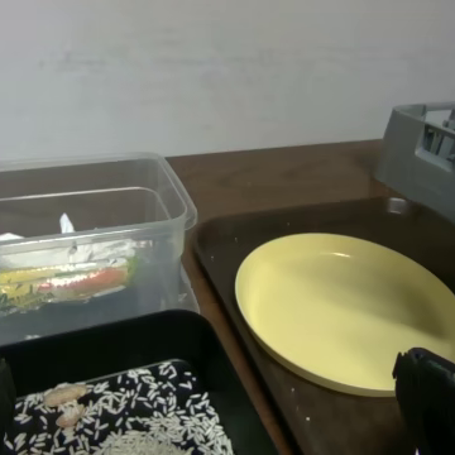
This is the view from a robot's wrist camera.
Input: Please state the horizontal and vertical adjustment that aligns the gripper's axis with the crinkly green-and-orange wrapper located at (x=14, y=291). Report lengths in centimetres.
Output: 12 centimetres to the left, then 8 centimetres down
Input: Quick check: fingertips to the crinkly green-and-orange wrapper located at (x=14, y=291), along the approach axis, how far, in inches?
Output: approximately 6 inches
